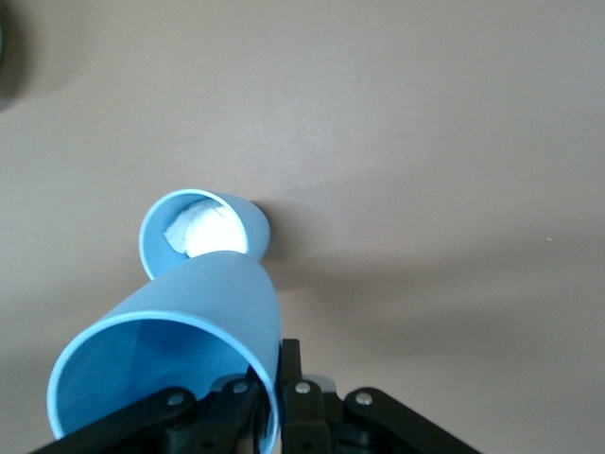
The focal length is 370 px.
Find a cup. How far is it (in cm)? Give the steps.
Location: (204, 322)
Edges: (74, 339), (278, 354)
Size in pixels = sqrt((278 - 74)^2 + (354 - 339)^2) = 205 px
Real size ≈ 6.8 cm
Depth = focal length * real size / size in pixels = 370 * 6.8 / 205 = 12.3 cm
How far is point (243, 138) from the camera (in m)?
0.33
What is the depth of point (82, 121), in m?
0.36
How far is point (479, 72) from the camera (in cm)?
29.5
